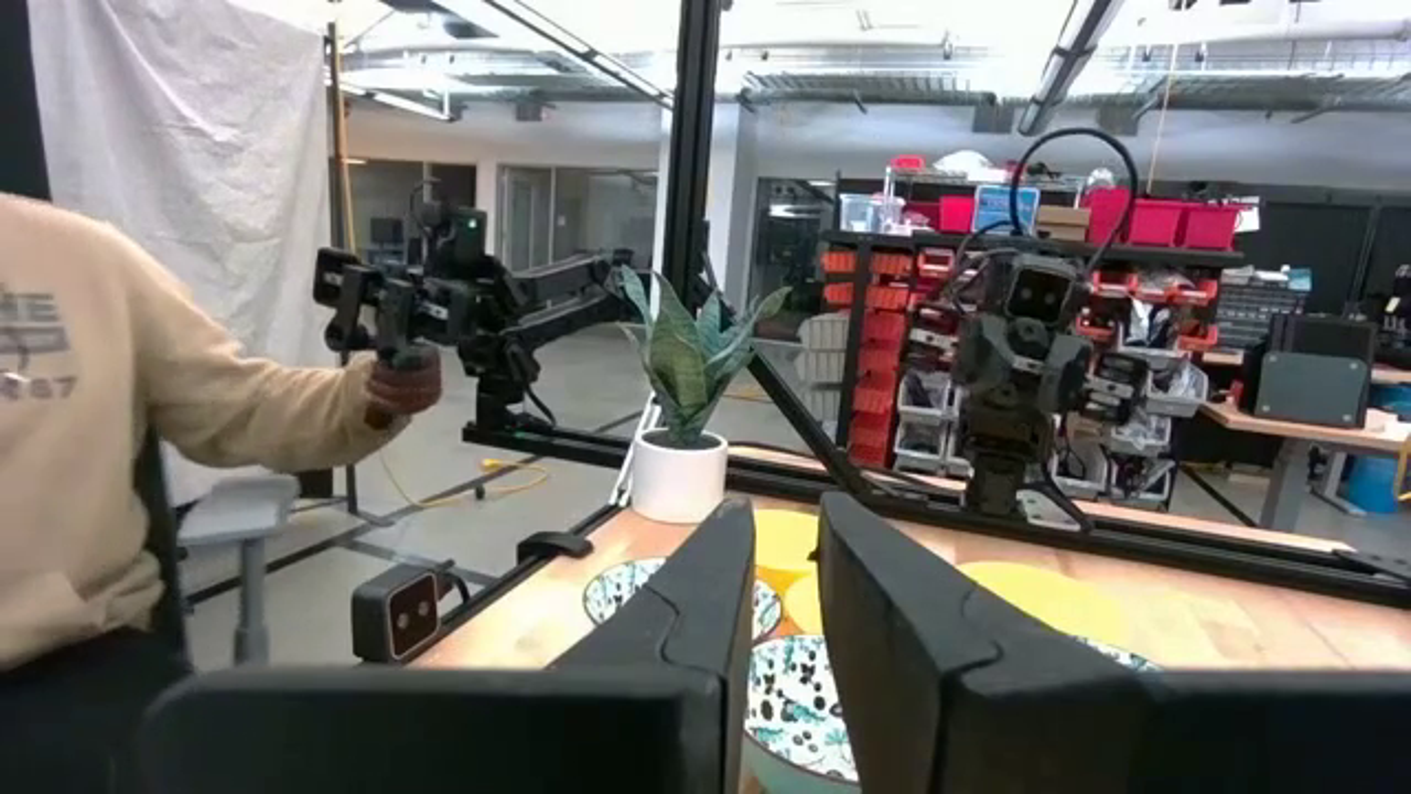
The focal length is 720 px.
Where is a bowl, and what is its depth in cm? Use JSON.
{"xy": [796, 731], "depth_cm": 32.7}
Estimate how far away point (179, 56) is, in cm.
202.2
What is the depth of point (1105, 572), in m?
0.667
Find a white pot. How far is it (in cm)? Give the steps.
Location: (677, 475)
Endpoints: (634, 475), (724, 479)
Apparent size = sqrt((724 - 634)^2 + (479 - 475)^2) = 90 px
Physical size: about 9.1 cm
Depth = focal length * physical size / apparent size = 720 * 9.1 / 90 = 72.8 cm
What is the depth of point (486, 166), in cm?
525.4
